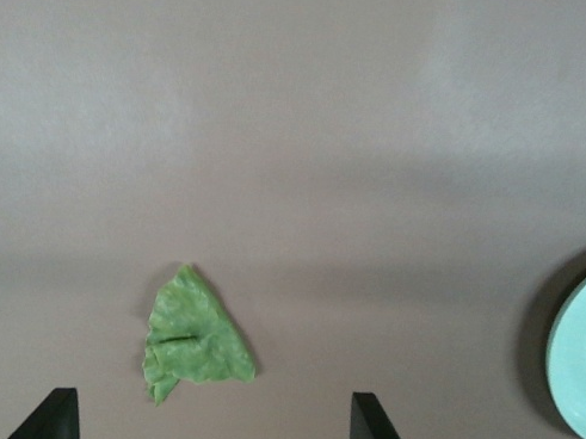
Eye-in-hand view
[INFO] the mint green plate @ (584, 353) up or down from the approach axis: down
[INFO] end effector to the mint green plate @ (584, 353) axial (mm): 227
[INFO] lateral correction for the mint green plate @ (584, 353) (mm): 302 to the right
